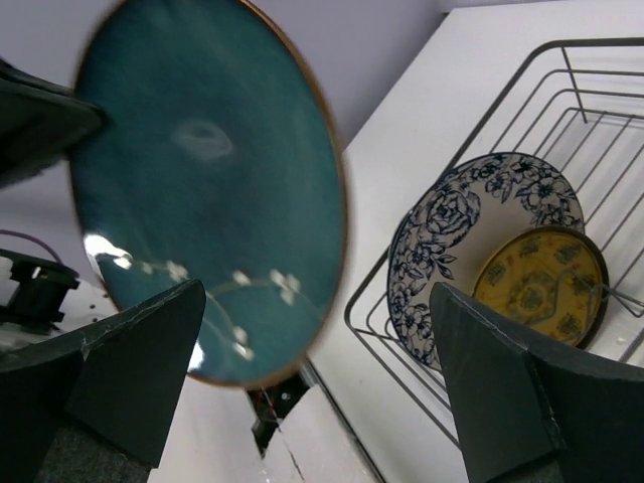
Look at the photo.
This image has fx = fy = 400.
Panning which way, left or right, would be sensible if you want the grey patterned plate at pixel (499, 195) centred in the shot?

right

Is the left half of the image free of the part of the small teal plate at pixel (211, 180)?

no

